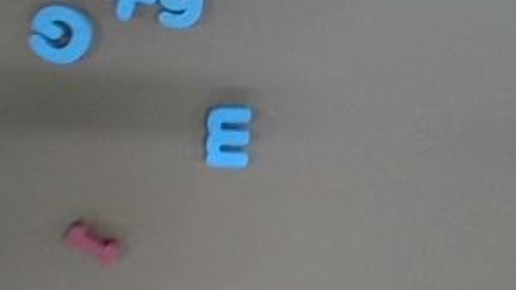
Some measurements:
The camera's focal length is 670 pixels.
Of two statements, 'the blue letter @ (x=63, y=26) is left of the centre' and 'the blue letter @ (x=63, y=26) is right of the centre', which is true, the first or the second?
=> the first
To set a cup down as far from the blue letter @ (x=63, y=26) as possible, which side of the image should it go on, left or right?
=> right
